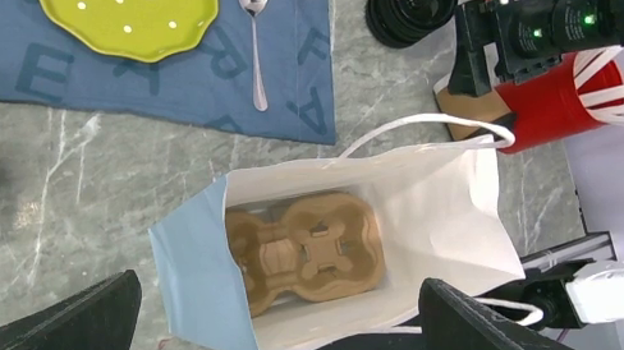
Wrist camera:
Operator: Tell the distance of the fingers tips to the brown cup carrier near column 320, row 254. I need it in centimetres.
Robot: approx 38.0 centimetres
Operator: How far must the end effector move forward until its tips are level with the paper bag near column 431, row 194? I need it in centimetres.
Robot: Around 21.2 centimetres forward.
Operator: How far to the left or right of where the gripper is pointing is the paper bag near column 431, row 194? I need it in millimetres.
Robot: 117 millimetres to the right, more or less.
